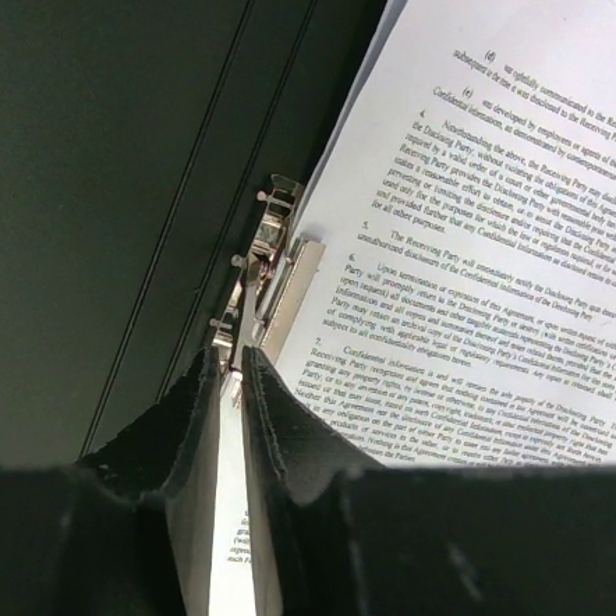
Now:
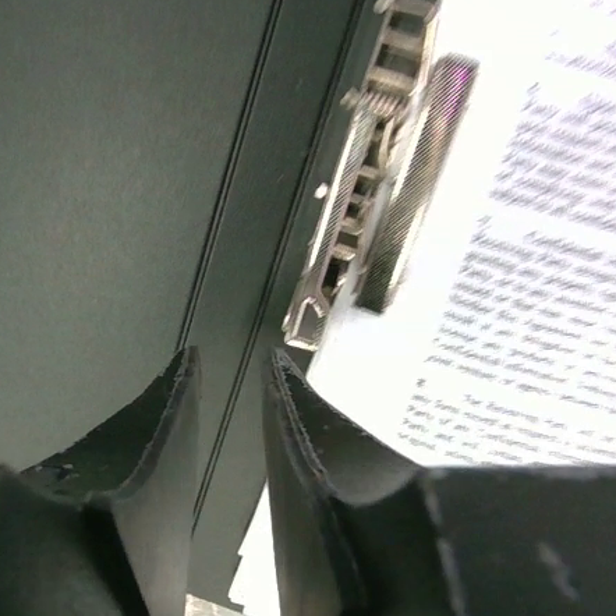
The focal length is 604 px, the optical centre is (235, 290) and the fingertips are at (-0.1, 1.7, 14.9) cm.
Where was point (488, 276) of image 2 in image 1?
[320, 375]
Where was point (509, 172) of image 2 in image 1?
[335, 308]
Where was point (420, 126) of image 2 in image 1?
[282, 279]
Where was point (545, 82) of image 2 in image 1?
[357, 253]
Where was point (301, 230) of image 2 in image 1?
[192, 348]
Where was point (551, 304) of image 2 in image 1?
[356, 390]
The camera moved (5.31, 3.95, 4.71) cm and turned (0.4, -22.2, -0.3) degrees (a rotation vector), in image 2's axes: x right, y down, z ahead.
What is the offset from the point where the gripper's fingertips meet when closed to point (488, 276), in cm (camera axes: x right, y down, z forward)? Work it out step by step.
Match in image 1: (320, 375)
Lens distortion: small
Without the rotation = (320, 375) rotated by (-0.4, 22.2, 0.3) degrees = (586, 393)
Parallax in y = 393 − 276 = 117 px
Pixels from centre = 393 − 290 = 103 px
Depth = (focal length × move down − pixels from centre × move ahead) / parallax = (604 × 3.95 − 103 × 4.71) / 117 = (2385.8 − 485.13) / 117 = 1900.67 / 117 = 16.2 cm
Right of the camera = (x − centre x) × depth / focal length = (488 − 235) × 16.2 / 604 = 6.8 cm
Down from the camera = (y − centre y) × depth / focal length = (276 − 290) × 16.2 / 604 = -0.4 cm
Offset = (right, down, depth) − fingertips = (6.8, -0.4, 16.2) − (-0.1, 1.7, 14.9) = (6.9, -2.1, 1.3) cm
Between the fingers? no
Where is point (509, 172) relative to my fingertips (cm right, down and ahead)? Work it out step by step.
Match in image 1: (335, 308)
Lens distortion: small
Without the rotation = (335, 308) rotated by (-0.4, 22.2, 0.3) degrees = (607, 317)
Parallax in y = 317 − 172 = 145 px
Pixels from centre = 317 − 290 = 27 px
Depth = (focal length × move down − pixels from centre × move ahead) / parallax = (604 × 3.95 − 27 × 4.71) / 145 = (2385.8 − 127.17) / 145 = 2258.63 / 145 = 15.6 cm
Right of the camera = (x − centre x) × depth / focal length = (509 − 235) × 15.6 / 604 = 7.1 cm
Down from the camera = (y − centre y) × depth / focal length = (172 − 290) × 15.6 / 604 = -3.0 cm
Offset = (right, down, depth) − fingertips = (7.1, -3.0, 15.6) − (-0.1, 1.7, 14.9) = (7.2, -4.7, 0.7) cm
Between the fingers? no
